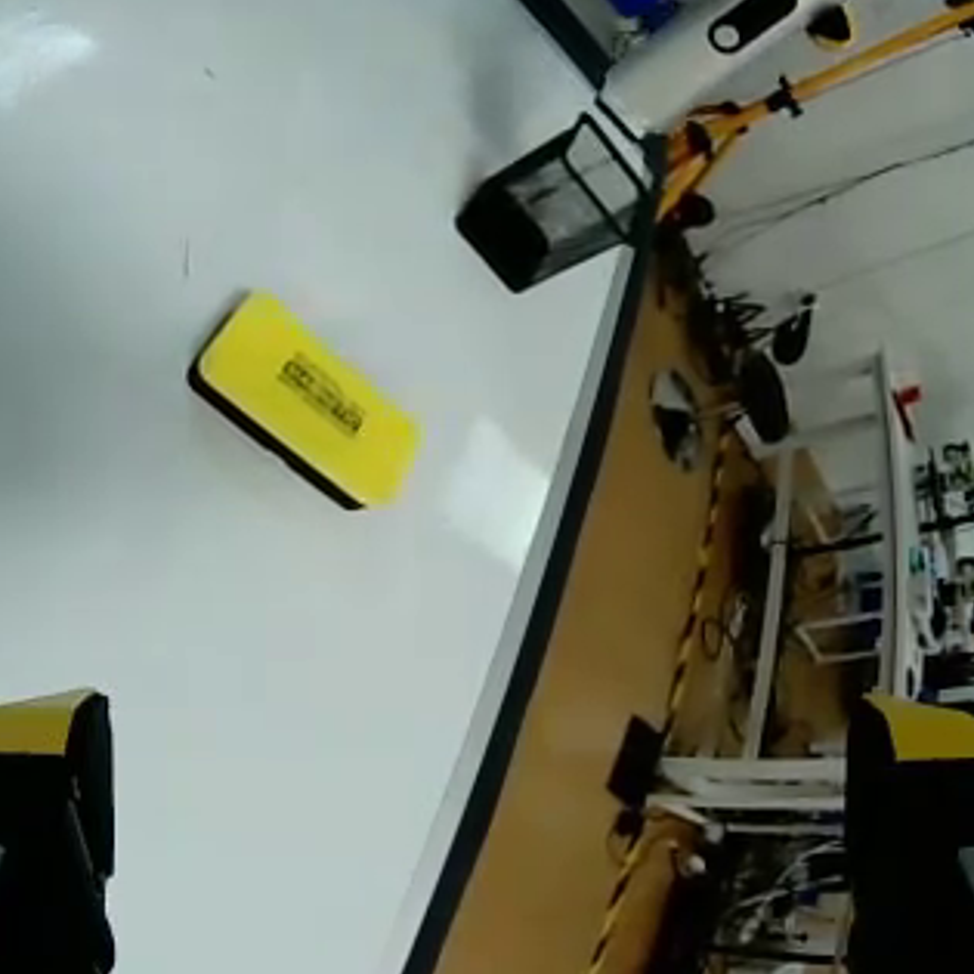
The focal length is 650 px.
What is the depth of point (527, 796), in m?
1.35
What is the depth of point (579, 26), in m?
0.70
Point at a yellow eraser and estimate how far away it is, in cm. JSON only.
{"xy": [267, 372], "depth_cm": 27.9}
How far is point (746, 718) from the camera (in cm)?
219.4
